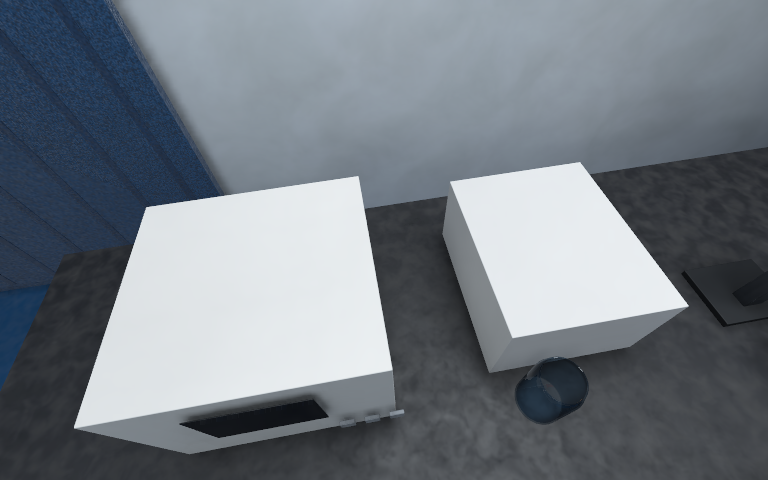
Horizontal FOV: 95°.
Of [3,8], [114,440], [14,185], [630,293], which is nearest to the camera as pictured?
[630,293]

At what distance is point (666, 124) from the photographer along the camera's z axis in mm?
1955

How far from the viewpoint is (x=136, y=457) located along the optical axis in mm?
768

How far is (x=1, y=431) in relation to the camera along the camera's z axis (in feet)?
2.664

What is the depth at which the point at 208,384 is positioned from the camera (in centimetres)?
51.3

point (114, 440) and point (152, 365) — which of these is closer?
point (152, 365)

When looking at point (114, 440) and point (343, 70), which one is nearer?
point (114, 440)

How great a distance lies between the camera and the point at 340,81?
145.7cm

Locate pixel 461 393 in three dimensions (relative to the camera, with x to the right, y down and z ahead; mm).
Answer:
(180, 357, 817)

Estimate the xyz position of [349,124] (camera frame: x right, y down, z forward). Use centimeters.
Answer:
(-16.0, -53.4, 162.5)

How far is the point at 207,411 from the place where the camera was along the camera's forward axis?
52.5 cm

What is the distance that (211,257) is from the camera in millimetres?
650

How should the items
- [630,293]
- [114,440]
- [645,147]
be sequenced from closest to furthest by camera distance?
1. [630,293]
2. [114,440]
3. [645,147]

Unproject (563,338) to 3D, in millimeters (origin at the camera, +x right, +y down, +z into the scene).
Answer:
(358, 196, 700)

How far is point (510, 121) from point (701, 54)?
89.6 centimetres

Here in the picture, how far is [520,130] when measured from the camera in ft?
5.967

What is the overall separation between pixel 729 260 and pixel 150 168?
2129 mm

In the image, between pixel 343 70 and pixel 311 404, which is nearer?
pixel 311 404

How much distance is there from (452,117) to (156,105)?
1251 millimetres

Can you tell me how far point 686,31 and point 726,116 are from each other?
789 millimetres

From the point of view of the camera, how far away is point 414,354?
2.875ft

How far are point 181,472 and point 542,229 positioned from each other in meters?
0.945

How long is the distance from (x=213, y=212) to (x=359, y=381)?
1.484 feet
